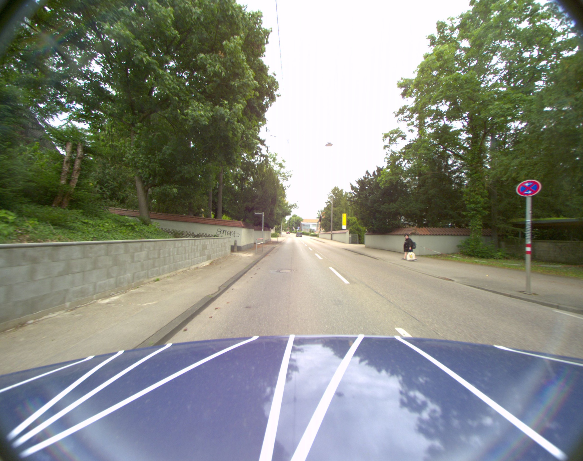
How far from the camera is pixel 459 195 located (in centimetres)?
1629

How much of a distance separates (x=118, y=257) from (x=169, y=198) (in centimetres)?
590

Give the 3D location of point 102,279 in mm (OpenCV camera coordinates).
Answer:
(-3989, 982, 4305)

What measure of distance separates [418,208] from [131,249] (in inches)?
680

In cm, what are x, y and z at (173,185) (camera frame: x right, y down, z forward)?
(-683, -271, 1172)

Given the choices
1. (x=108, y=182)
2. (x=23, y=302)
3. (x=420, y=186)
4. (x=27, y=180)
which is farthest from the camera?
(x=420, y=186)

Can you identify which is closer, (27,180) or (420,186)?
(27,180)

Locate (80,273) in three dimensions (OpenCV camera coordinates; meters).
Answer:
(-3.98, 0.77, 3.84)

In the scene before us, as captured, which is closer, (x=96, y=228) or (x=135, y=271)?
(x=135, y=271)

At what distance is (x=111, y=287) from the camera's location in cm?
452

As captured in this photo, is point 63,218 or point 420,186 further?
point 420,186

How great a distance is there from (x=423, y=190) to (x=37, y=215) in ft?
68.8

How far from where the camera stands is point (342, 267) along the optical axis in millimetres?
9548

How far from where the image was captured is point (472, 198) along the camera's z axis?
13415 millimetres

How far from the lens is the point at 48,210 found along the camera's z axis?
19.5ft

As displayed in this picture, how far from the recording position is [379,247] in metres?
19.9

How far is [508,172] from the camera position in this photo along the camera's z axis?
797 cm

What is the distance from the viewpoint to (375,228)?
18758 millimetres

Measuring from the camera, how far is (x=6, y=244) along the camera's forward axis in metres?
4.12

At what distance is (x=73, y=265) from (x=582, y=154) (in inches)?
498

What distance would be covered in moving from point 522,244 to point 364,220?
35.5 ft

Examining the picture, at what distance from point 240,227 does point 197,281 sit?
8.86 meters

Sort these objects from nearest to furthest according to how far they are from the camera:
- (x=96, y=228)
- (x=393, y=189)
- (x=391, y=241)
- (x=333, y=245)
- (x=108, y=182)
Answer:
(x=96, y=228), (x=108, y=182), (x=393, y=189), (x=391, y=241), (x=333, y=245)
